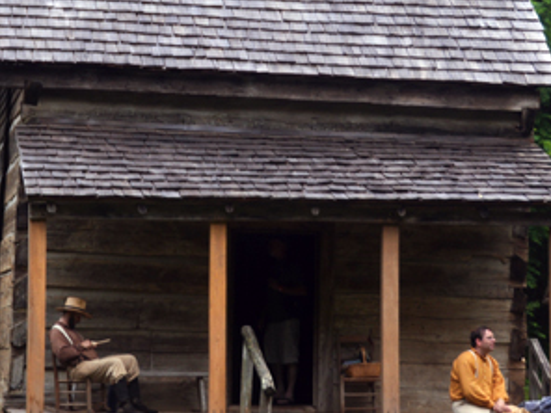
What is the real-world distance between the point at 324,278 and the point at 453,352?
1.74m

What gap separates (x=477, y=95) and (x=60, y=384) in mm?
5813

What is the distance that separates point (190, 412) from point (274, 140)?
124 inches

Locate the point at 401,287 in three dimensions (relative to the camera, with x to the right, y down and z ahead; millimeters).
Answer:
(1440, 928, 15764)

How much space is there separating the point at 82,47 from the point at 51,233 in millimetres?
2073

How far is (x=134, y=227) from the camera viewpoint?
15.0m

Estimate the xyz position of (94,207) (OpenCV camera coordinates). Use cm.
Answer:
(-180, 1, 1327)

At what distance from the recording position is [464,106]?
15.8m

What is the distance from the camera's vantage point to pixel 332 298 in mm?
15482

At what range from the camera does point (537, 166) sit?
15169mm

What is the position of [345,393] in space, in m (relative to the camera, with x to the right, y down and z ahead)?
(0.77, 2.09, 15.31)

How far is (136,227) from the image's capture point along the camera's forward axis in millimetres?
14980

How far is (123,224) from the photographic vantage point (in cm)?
1494

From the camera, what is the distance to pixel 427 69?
15.5 meters

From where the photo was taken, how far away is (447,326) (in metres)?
15.9

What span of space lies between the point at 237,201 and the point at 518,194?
118 inches

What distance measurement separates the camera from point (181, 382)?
15.0 m

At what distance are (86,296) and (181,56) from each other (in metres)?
2.85
